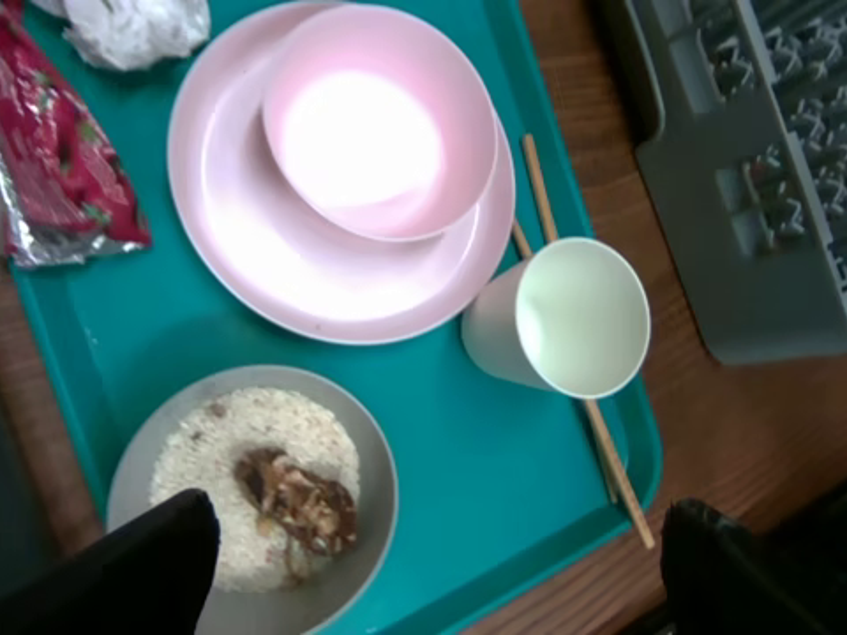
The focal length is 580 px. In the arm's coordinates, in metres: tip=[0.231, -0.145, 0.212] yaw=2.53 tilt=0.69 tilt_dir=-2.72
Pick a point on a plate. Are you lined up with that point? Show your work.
Plate: pixel (353, 290)
Spot straight below the gripper: (278, 434)
Gap right in the image ~ 0.038 m
Gap up in the image ~ 0.075 m
Image right, in the arm's axes = (cos(yaw), sin(yaw)) = (cos(2.53), sin(2.53)) = (-0.819, 0.574)
Image up, in the arm's axes = (-sin(yaw), cos(yaw)) = (-0.574, -0.819)
Move = gap right * image right + gap up * image up = 0.038 * (-0.819, 0.574) + 0.075 * (-0.574, -0.819) = (-0.074, -0.040) m
Goal = tip + move = (0.231, -0.145) + (-0.074, -0.040) = (0.157, -0.185) m
Length of the move = sqrt((-0.074)**2 + (-0.040)**2) = 0.084 m
Lined up (within 0.02 m)? 0.084 >= 0.02, so no
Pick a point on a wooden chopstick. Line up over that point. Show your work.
Wooden chopstick: pixel (611, 466)
Spot straight below the gripper: (278, 434)
Gap right in the image ~ 0.200 m
Gap up in the image ~ -0.024 m
Image right, in the arm's axes = (cos(yaw), sin(yaw)) = (cos(2.53), sin(2.53)) = (-0.819, 0.574)
Image up, in the arm's axes = (-sin(yaw), cos(yaw)) = (-0.574, -0.819)
Move = gap right * image right + gap up * image up = 0.200 * (-0.819, 0.574) + (-0.024) * (-0.574, -0.819) = (-0.150, 0.134) m
Goal = tip + move = (0.231, -0.145) + (-0.150, 0.134) = (0.081, -0.011) m
Length of the move = sqrt((-0.150)**2 + 0.134**2) = 0.201 m
Lined up before the move (within 0.02 m)? 0.201 >= 0.02, so no
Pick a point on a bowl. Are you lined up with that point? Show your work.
Bowl: pixel (380, 113)
Spot straight below the gripper: (278, 434)
Gap right in the image ~ 0.049 m
Gap up in the image ~ 0.177 m
Image right, in the arm's axes = (cos(yaw), sin(yaw)) = (cos(2.53), sin(2.53)) = (-0.819, 0.574)
Image up, in the arm's axes = (-sin(yaw), cos(yaw)) = (-0.574, -0.819)
Move = gap right * image right + gap up * image up = 0.049 * (-0.819, 0.574) + 0.177 * (-0.574, -0.819) = (-0.142, -0.117) m
Goal = tip + move = (0.231, -0.145) + (-0.142, -0.117) = (0.089, -0.262) m
Length of the move = sqrt((-0.142)**2 + (-0.117)**2) = 0.184 m
Lined up (within 0.02 m)? 0.184 >= 0.02, so no
